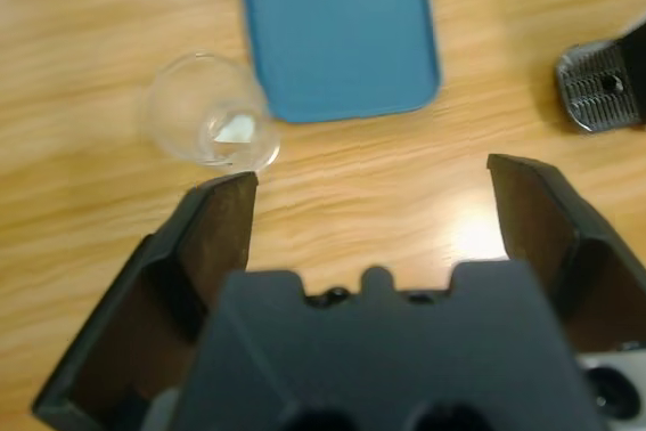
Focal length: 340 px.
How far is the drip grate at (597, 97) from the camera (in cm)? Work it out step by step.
Physical size ~ 8.3 cm
Edges: (582, 46), (607, 128)
Size in pixels = sqrt((607 - 582)**2 + (128 - 46)**2) = 86 px
Depth = focal length * physical size / size in pixels = 340 * 8.3 / 86 = 32.8 cm
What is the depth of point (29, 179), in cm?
27.8
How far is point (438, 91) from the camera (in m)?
0.32
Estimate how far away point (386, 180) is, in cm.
31.3
